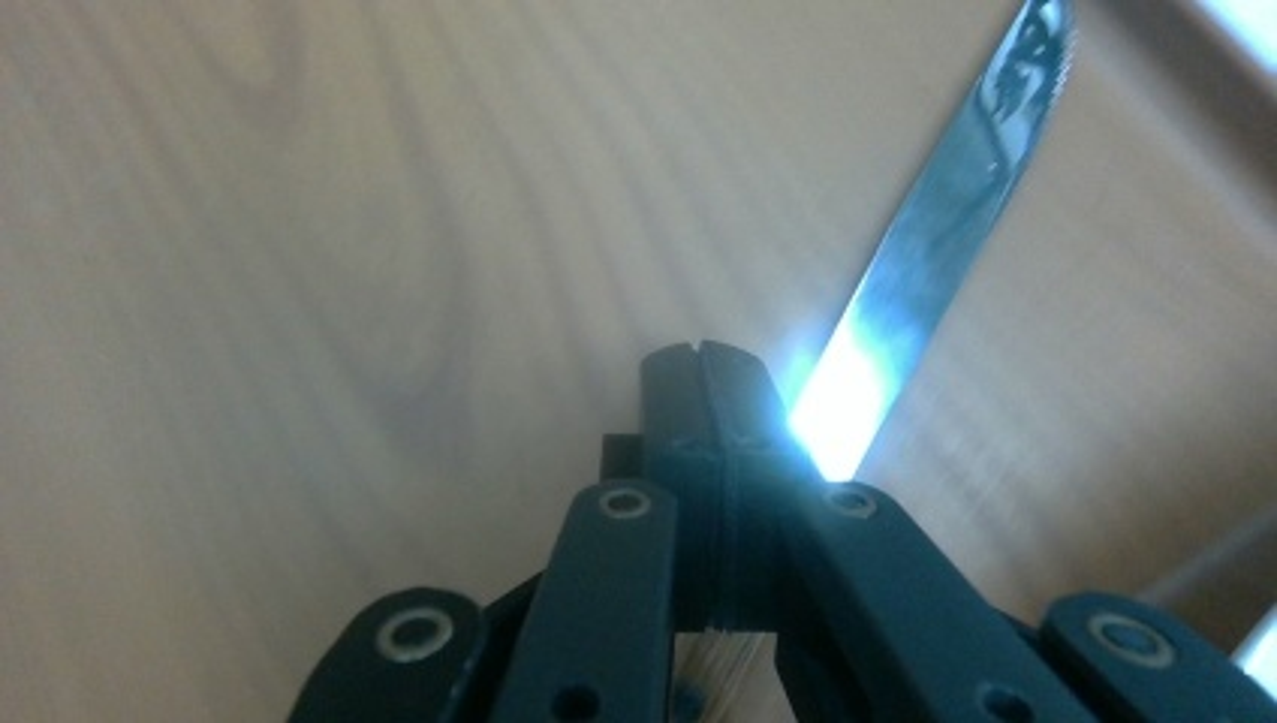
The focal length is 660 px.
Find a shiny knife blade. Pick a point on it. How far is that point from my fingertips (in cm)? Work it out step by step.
Where the fingertips would meet: at (689, 399), depth ≈ 11.2 cm
Shiny knife blade: at (944, 212), depth ≈ 11.6 cm
Forward = object depth - fingertip depth = 11.6 - 11.2 = 0.4 cm
Right of the fingertips ≈ 4.6 cm
Down from the fingertips ≈ -3.3 cm
Total distance = √(forward² + right² + down²) = √(0.4² + 4.6² + (-3.3)²) = 5.7 cm
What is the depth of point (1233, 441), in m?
0.107
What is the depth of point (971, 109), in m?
0.119
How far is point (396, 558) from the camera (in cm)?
11.4
